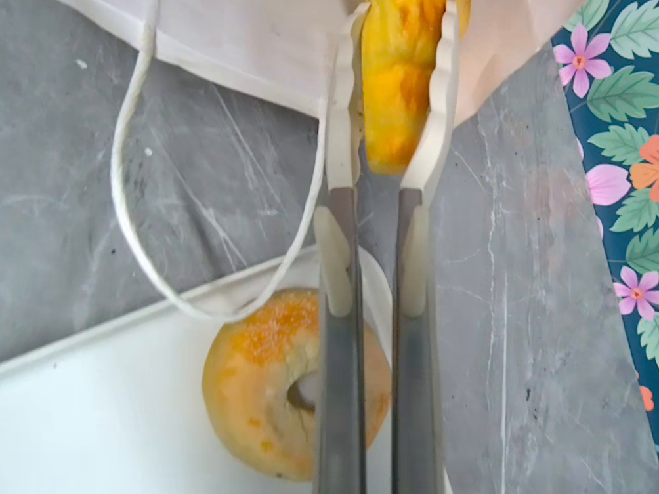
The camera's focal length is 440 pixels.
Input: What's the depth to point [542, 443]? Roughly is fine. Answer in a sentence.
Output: Point [542, 443] has a depth from the camera of 35 cm.
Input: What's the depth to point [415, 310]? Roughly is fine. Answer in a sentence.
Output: Point [415, 310] has a depth from the camera of 9 cm.
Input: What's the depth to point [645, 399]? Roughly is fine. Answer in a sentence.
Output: Point [645, 399] has a depth from the camera of 49 cm.
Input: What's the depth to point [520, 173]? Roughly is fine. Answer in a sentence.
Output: Point [520, 173] has a depth from the camera of 37 cm.
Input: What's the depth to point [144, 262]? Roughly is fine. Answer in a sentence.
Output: Point [144, 262] has a depth from the camera of 20 cm.
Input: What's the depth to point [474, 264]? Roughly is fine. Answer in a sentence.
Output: Point [474, 264] has a depth from the camera of 33 cm.
